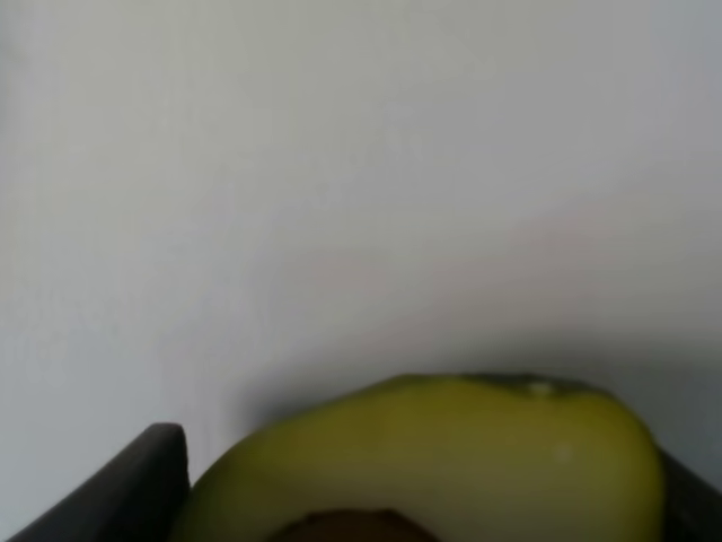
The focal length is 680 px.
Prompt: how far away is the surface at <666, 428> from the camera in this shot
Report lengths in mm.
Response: 117mm

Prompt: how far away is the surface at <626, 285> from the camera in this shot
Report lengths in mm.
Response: 109mm

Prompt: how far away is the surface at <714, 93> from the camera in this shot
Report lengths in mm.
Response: 98mm

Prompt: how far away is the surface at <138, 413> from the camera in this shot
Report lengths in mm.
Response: 131mm

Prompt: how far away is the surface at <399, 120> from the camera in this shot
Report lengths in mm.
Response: 105mm

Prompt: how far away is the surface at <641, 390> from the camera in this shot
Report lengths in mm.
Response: 115mm

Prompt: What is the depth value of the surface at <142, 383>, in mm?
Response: 128mm

